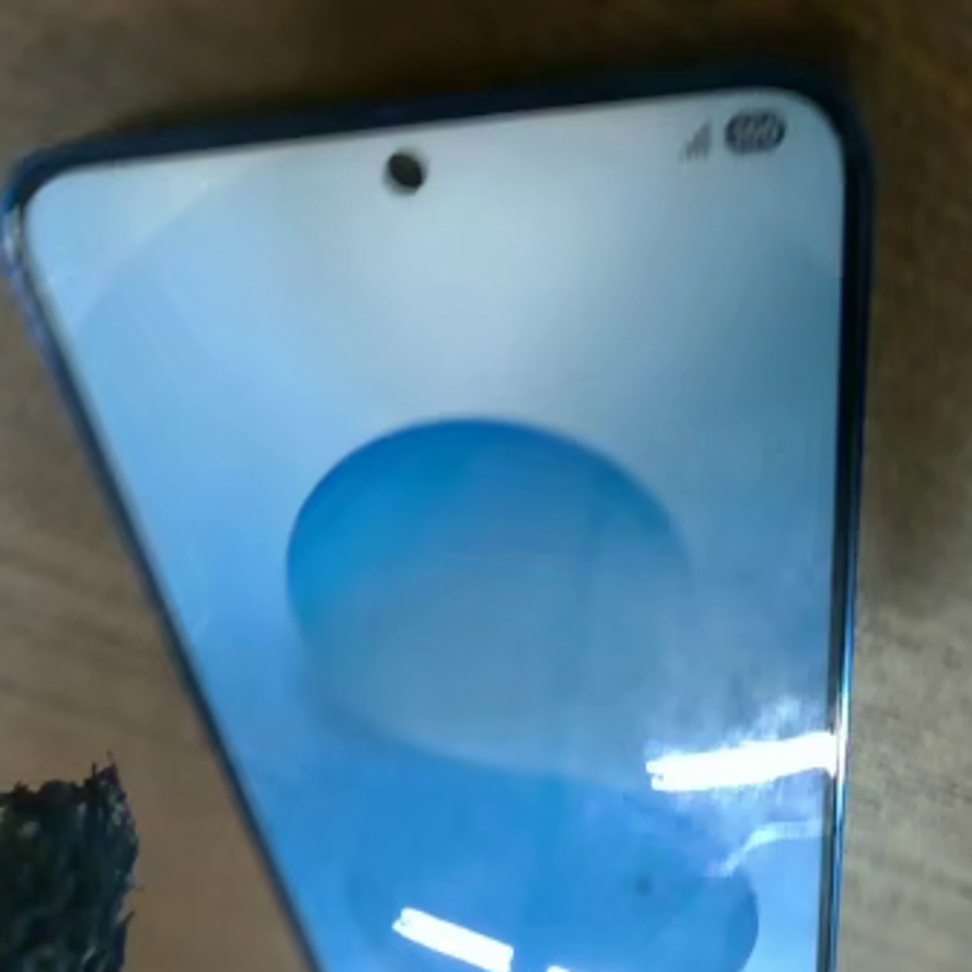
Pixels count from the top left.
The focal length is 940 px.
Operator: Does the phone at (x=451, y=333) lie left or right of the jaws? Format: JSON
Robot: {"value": "left"}
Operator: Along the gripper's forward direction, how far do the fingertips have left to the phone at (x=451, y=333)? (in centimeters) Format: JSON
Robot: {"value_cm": 1.8}
